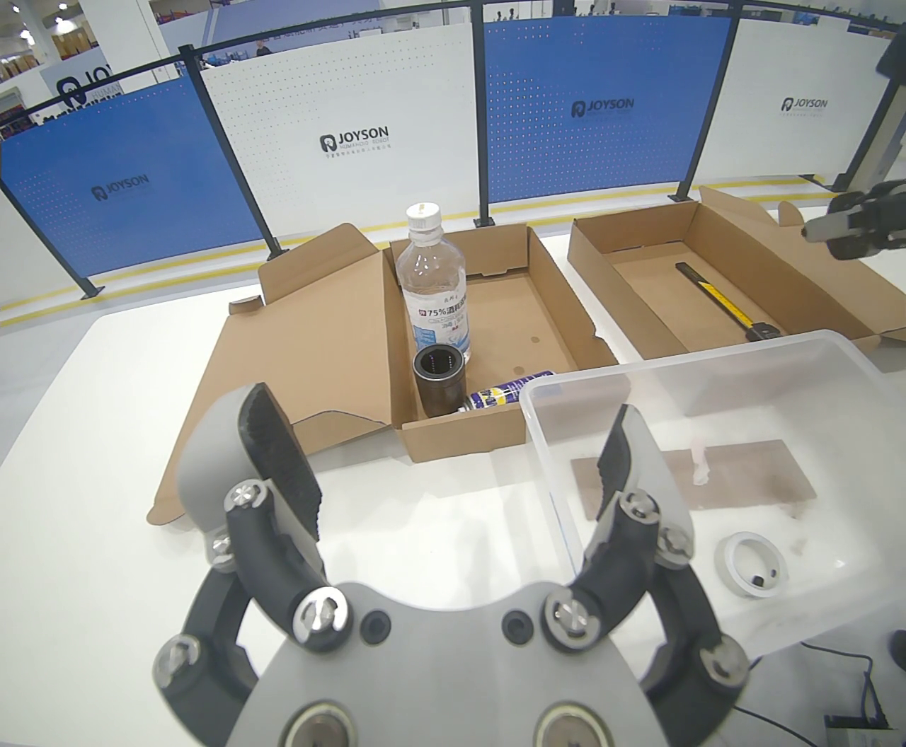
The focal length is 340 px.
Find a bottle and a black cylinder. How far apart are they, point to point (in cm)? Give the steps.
Bottle: at (433, 298), depth ≈ 32.2 cm
Black cylinder: at (439, 383), depth ≈ 31.7 cm
Difference in the image plane ≈ 8.0 cm
Depth difference = 32.2 - 31.7 = 0.5 cm
Distance = √(difference in the image plane² + depth difference²) = √(8.0² + 0.5²) = 8.0 cm
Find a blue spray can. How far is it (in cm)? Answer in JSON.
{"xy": [500, 395], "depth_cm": 33.0}
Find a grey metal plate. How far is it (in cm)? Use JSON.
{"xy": [439, 679], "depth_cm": 5.4}
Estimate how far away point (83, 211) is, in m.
1.984
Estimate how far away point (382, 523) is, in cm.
30.8
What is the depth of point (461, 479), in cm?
32.8
